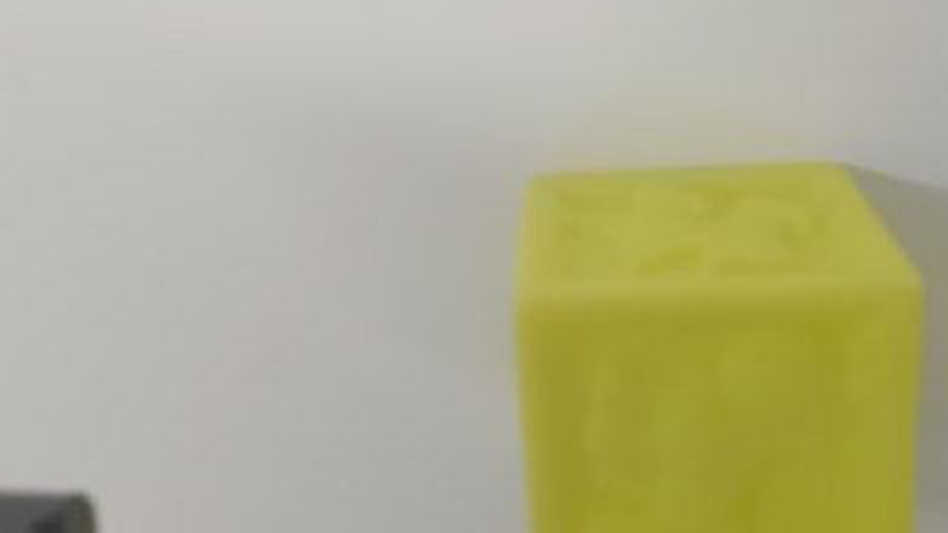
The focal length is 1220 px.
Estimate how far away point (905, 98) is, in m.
0.204
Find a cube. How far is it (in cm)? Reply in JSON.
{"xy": [721, 318], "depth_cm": 16.7}
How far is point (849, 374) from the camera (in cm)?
16.9
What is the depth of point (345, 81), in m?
0.205
